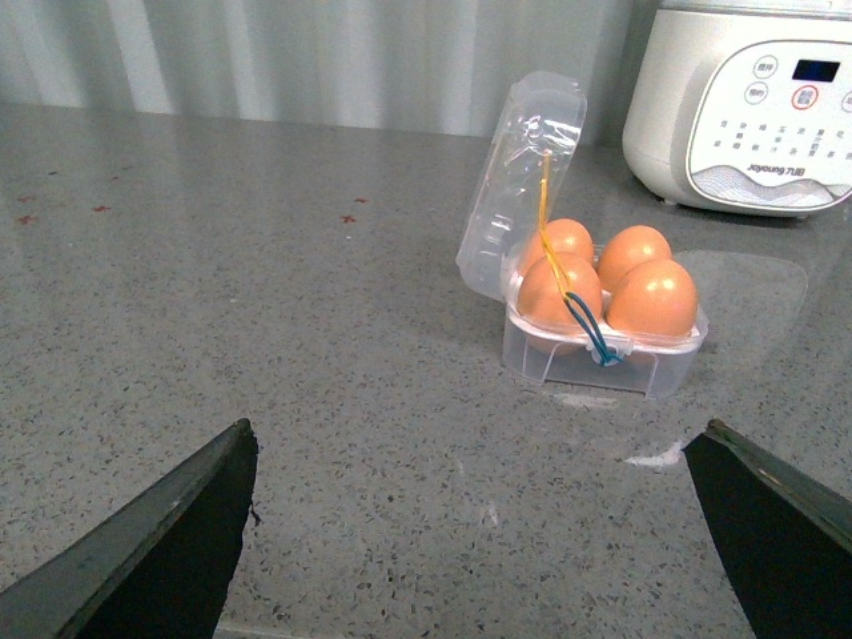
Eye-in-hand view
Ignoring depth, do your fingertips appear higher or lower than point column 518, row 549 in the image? higher
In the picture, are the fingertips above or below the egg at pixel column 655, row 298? below
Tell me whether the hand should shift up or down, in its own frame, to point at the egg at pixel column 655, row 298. down
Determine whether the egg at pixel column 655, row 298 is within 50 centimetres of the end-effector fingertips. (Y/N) Y
